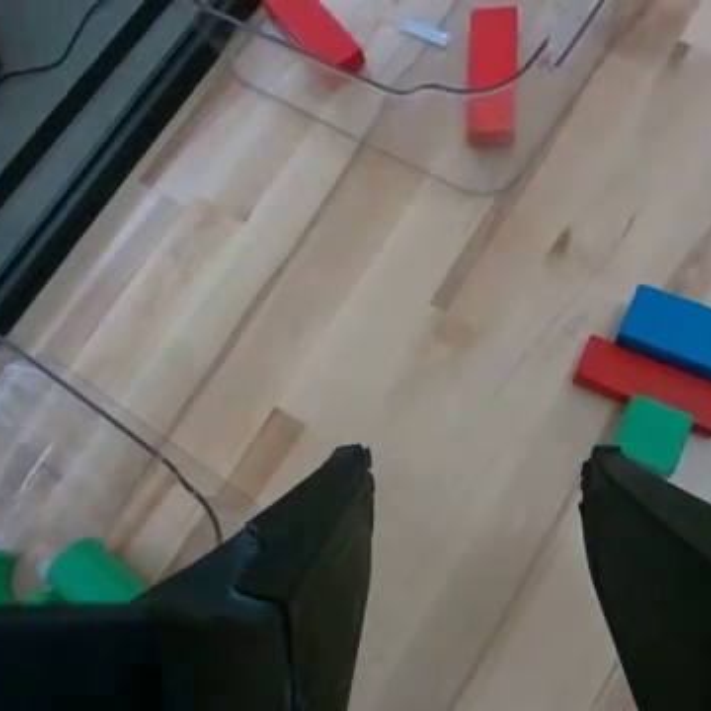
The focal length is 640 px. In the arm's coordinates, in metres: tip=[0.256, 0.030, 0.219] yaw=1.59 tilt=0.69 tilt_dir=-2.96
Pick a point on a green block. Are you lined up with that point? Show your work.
Green block: at (654, 427)
Going straight down, the gripper lands at: (500, 542)
Gap right in the image ≈ 0.074 m
Gap up in the image ≈ 0.050 m
Image right, in the arm's axes = (cos(yaw), sin(yaw)) = (cos(1.59), sin(1.59)) = (-0.019, 1.000)
Image up, in the arm's axes = (-sin(yaw), cos(yaw)) = (-1.000, -0.019)
Move = gap right × image right + gap up × image up = 0.074 × (-0.019, 1.000) + 0.050 × (-1.000, -0.019) = (-0.051, 0.073) m
Target = tip + move = (0.256, 0.030) + (-0.051, 0.073) = (0.205, 0.103) m
Distance to move = √((-0.051)² + 0.073²) = 0.089 m
Lined up (within 0.02 m)? 0.089 ≥ 0.02, so no
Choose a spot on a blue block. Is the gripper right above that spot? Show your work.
Blue block: at (680, 332)
Going straight down, the gripper lands at: (500, 542)
Gap right in the image ≈ 0.091 m
Gap up in the image ≈ 0.095 m
Image right, in the arm's axes = (cos(yaw), sin(yaw)) = (cos(1.59), sin(1.59)) = (-0.019, 1.000)
Image up, in the arm's axes = (-sin(yaw), cos(yaw)) = (-1.000, -0.019)
Move = gap right × image right + gap up × image up = 0.091 × (-0.019, 1.000) + 0.095 × (-1.000, -0.019) = (-0.097, 0.089) m
Target = tip + move = (0.256, 0.030) + (-0.097, 0.089) = (0.159, 0.119) m
Distance to move = √((-0.097)² + 0.089²) = 0.132 m
Lined up (within 0.02 m)? 0.132 ≥ 0.02, so no
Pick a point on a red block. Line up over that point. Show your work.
Red block: at (619, 372)
Going straight down, the gripper lands at: (500, 542)
Gap right in the image ≈ 0.063 m
Gap up in the image ≈ 0.081 m
Image right, in the arm's axes = (cos(yaw), sin(yaw)) = (cos(1.59), sin(1.59)) = (-0.019, 1.000)
Image up, in the arm's axes = (-sin(yaw), cos(yaw)) = (-1.000, -0.019)
Move = gap right × image right + gap up × image up = 0.063 × (-0.019, 1.000) + 0.081 × (-1.000, -0.019) = (-0.082, 0.061) m
Target = tip + move = (0.256, 0.030) + (-0.082, 0.061) = (0.174, 0.091) m
Distance to move = √((-0.082)² + 0.061²) = 0.102 m
Lined up before moving (within 0.02 m)? 0.102 ≥ 0.02, so no
